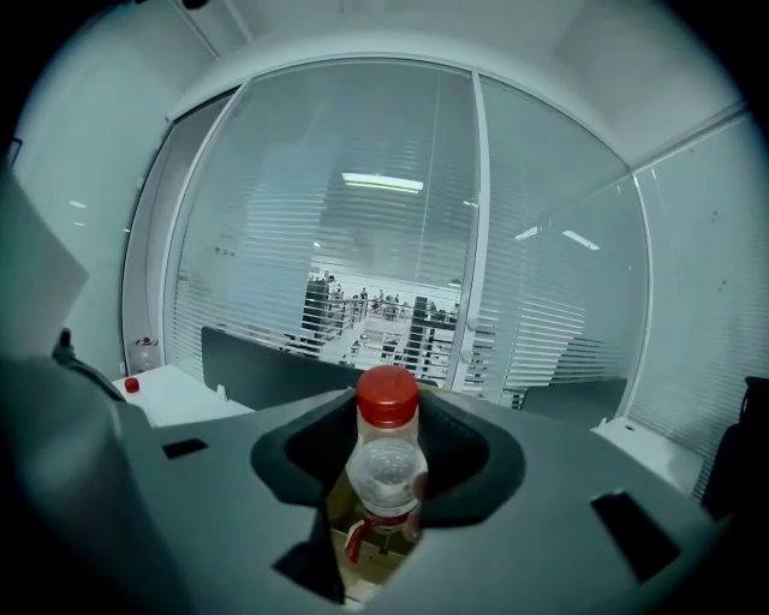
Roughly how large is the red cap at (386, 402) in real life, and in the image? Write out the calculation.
Actual size ≈ 3.2 cm
Endpoints: (386, 365), (386, 428)
Size in pixels = 428 - 365 = 63 px
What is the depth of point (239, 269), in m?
0.546
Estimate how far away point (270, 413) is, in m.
0.050
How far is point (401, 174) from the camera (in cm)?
50.9
